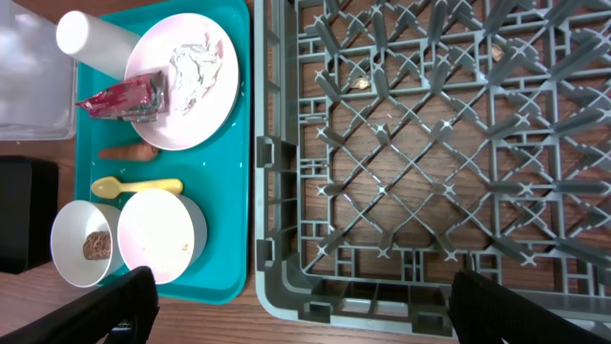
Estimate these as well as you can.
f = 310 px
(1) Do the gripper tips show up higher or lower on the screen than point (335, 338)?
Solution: In the picture, the gripper tips appear higher than point (335, 338).
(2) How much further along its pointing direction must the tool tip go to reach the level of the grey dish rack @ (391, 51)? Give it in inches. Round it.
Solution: Estimated 11 in.
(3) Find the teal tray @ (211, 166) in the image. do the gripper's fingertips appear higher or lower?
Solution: In the image, the gripper's fingertips appear lower than the teal tray @ (211, 166).
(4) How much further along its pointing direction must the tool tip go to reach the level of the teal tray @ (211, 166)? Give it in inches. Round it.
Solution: Estimated 12 in.
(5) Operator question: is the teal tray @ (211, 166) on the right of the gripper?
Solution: no
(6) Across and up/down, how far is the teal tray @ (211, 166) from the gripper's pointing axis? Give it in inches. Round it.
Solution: Move 5 in to the left and 4 in down.
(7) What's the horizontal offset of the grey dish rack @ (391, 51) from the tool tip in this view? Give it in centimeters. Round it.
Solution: Roughly 10 cm to the right.
